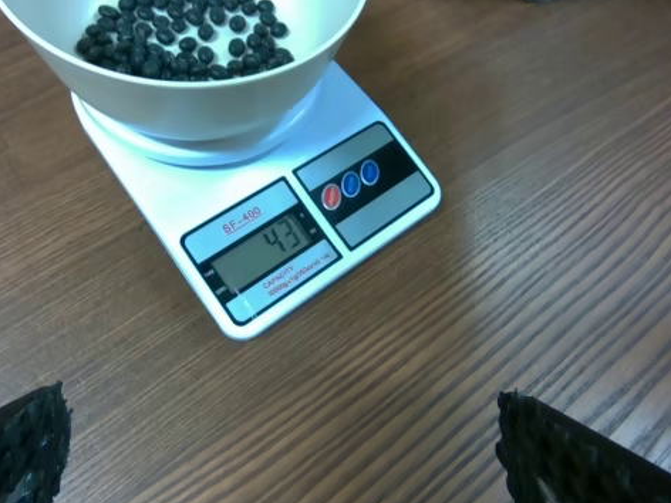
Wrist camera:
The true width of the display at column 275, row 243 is 2.0 centimetres.
